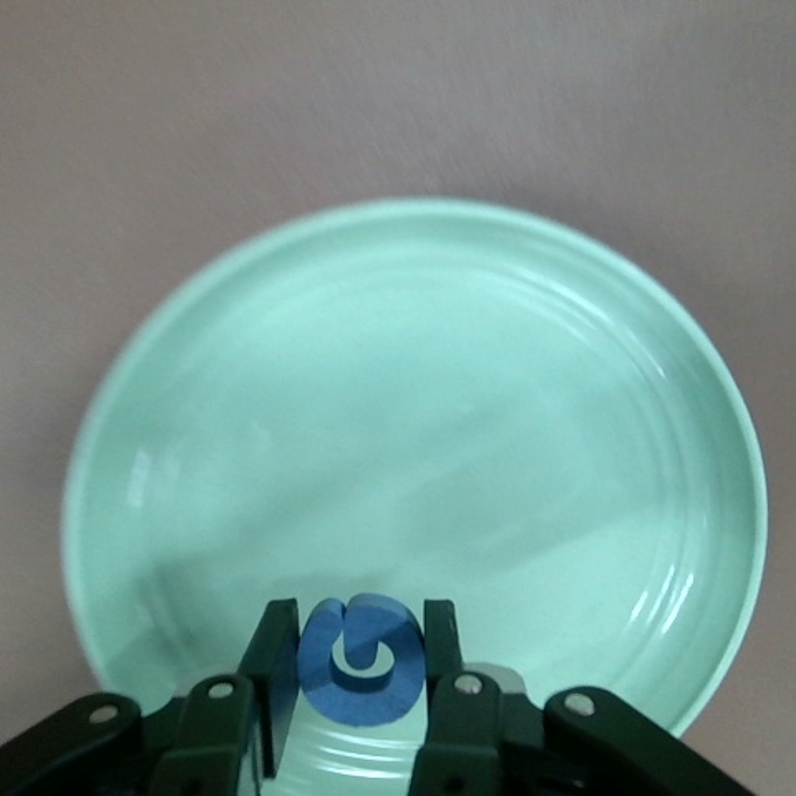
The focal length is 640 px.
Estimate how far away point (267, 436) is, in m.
0.19
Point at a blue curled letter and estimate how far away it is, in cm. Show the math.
Pixel: (373, 621)
Endpoints: (360, 594), (360, 725)
Size in the image = 725 - 594 = 131 px
True size ≈ 2.9 cm
Distance from the camera = focal length · true size / size in the image = 640 · 2.9 / 131 = 14.2 cm
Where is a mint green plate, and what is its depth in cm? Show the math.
Pixel: (410, 402)
Endpoints: (77, 445), (763, 475)
Size in the image = √((763 - 77)² + (475 - 445)²) = 687 px
True size ≈ 18.7 cm
Distance from the camera = focal length · true size / size in the image = 640 · 18.7 / 687 = 17.4 cm
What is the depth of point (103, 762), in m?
0.10
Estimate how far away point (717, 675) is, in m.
0.19
